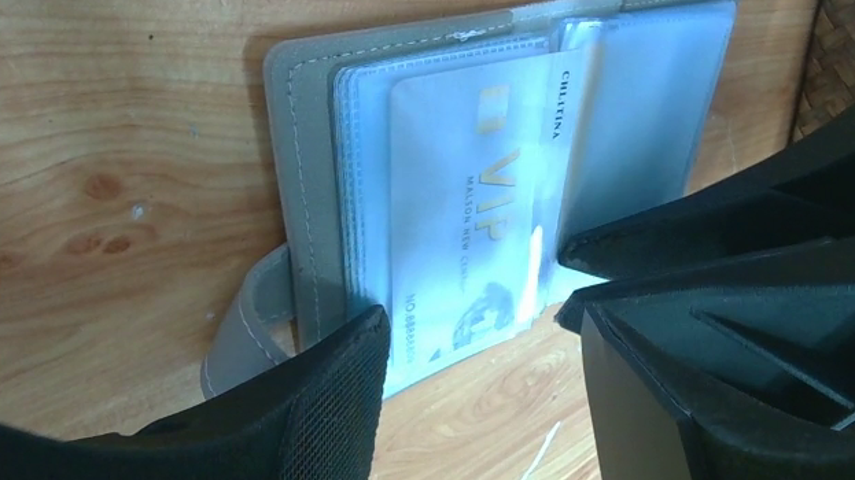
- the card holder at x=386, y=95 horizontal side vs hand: left
